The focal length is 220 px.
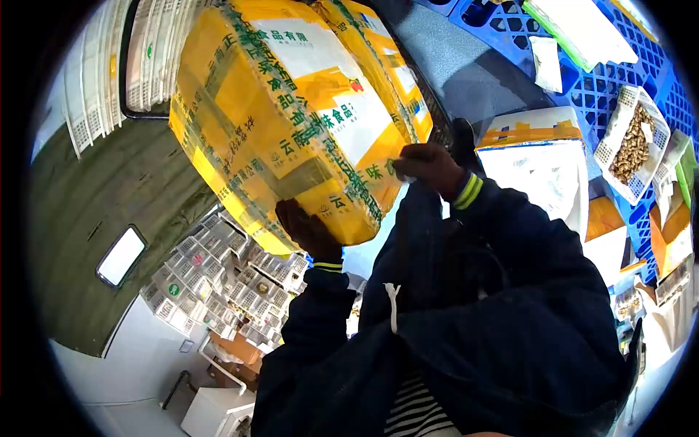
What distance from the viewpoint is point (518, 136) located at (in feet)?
1.94

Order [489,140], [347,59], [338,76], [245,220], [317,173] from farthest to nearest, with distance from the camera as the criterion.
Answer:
[489,140] > [245,220] > [347,59] > [338,76] > [317,173]

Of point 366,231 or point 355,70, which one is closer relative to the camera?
point 366,231

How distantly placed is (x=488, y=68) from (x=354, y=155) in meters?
0.82

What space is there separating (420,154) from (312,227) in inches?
9.45

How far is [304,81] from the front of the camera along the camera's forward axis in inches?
12.11

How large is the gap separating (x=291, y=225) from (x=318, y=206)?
0.294ft

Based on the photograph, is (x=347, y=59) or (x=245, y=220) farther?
(x=245, y=220)

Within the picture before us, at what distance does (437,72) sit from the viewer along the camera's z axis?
0.80 metres

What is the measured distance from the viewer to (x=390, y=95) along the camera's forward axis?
1.665ft

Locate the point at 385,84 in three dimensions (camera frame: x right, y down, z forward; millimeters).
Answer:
(50, -338, 490)

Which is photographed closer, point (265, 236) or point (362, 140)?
point (362, 140)

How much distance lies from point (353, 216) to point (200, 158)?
0.44m

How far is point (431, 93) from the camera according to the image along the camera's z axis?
74.5 centimetres

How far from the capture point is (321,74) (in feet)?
1.13

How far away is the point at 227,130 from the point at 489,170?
81.0cm

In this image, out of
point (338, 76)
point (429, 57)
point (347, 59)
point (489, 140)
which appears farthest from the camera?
point (429, 57)

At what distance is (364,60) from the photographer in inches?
18.15

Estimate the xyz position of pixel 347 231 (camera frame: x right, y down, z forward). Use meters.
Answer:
(-0.034, 0.023, 0.406)

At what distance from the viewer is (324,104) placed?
333 mm

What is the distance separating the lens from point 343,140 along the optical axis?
1.178 feet

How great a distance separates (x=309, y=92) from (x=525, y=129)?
2.372 ft

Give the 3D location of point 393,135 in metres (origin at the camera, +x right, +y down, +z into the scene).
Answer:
(0.068, -0.205, 0.522)
